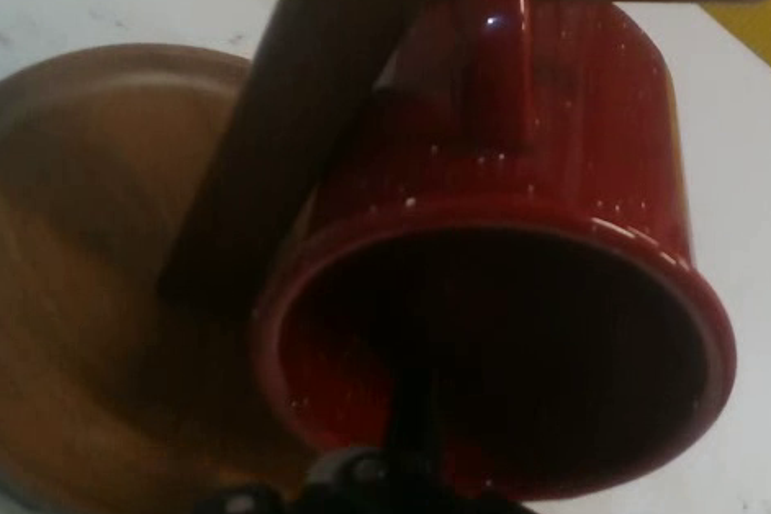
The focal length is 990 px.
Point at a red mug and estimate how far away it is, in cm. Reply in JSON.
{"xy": [501, 198], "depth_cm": 17.4}
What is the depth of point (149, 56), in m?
0.291
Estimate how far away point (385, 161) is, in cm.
19.0
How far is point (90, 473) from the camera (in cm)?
23.0
